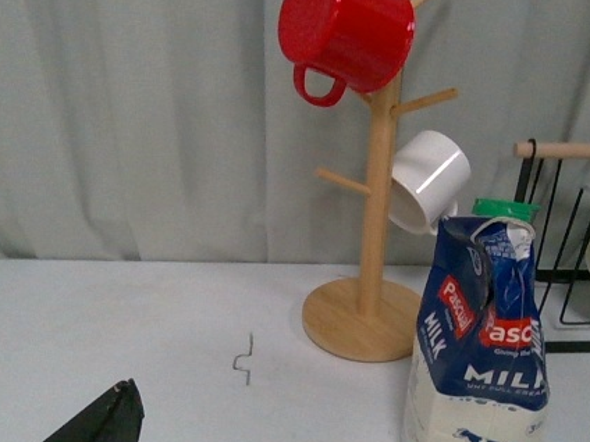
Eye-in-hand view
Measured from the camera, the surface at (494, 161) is 548 millimetres away.
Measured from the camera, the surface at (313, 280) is 601 millimetres away.
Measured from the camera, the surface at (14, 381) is 459 millimetres away.
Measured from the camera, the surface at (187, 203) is 578 millimetres away.
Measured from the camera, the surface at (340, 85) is 408 millimetres away.
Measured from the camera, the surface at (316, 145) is 534 millimetres away.
